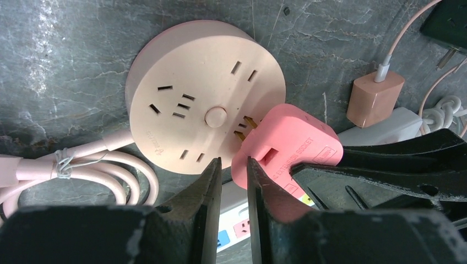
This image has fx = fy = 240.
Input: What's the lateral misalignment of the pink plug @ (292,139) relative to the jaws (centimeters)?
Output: Probably 3.5 cm to the right.
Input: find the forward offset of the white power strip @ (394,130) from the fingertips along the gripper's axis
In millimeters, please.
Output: Estimated 87 mm.
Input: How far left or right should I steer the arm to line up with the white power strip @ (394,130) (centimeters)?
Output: 17.7 cm to the right or so.
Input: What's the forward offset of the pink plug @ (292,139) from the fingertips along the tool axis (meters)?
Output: Roughly 0.006 m.
